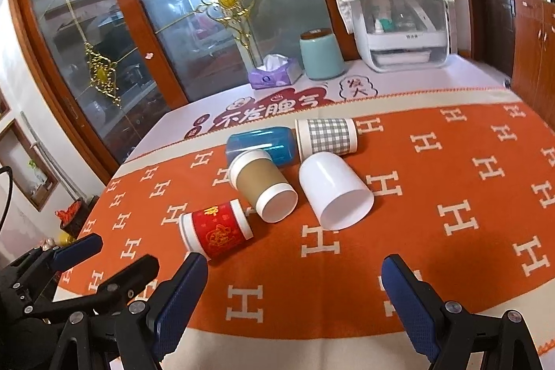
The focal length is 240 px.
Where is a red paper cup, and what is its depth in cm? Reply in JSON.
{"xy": [210, 231], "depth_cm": 28.3}
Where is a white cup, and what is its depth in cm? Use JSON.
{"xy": [339, 199], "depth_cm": 26.6}
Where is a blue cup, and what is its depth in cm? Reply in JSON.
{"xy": [276, 140], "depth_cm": 38.1}
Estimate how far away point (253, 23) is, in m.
0.692
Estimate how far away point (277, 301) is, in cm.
25.7
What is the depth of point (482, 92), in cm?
42.6
